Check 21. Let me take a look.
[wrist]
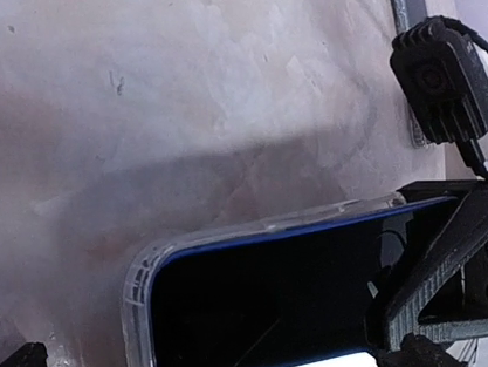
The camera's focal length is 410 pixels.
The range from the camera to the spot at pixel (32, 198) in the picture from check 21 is 9.7 cm.
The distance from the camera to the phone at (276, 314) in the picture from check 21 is 11.5 cm.
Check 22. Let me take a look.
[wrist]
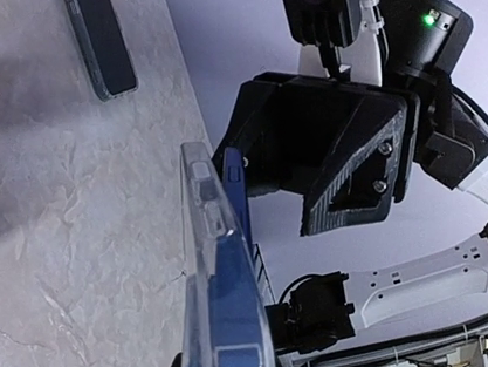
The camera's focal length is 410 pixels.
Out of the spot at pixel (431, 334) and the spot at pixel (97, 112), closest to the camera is the spot at pixel (97, 112).
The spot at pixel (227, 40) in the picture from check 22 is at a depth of 66.3 cm.
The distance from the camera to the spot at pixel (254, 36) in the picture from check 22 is 65.5 cm.
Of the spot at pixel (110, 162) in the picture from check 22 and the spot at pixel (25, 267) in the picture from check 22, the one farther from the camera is the spot at pixel (110, 162) in the picture from check 22.
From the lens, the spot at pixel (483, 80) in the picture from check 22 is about 60.4 cm away.
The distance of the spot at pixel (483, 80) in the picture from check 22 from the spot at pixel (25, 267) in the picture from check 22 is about 69.6 cm.
